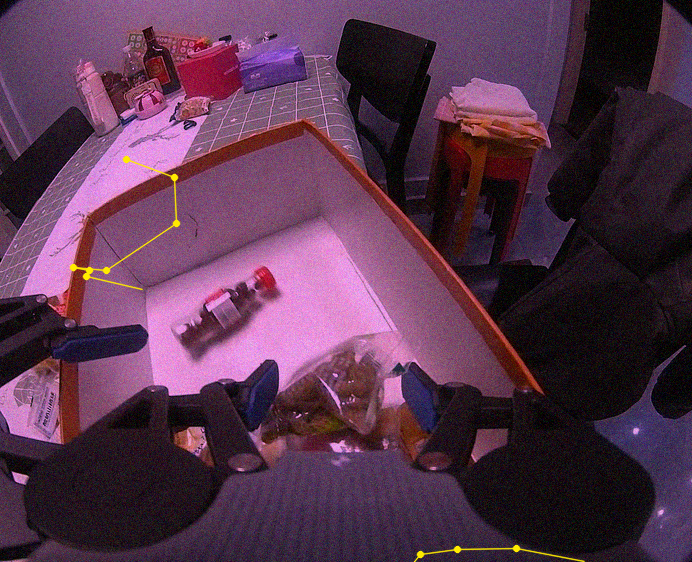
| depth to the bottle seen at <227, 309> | 0.25 m |
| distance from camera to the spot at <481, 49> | 0.79 m |
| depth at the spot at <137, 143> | 0.56 m |
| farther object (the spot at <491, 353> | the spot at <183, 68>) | the spot at <183, 68> |
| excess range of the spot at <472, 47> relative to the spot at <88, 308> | 0.61 m |
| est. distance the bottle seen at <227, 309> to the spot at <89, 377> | 0.13 m |
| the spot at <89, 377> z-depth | 0.15 m |
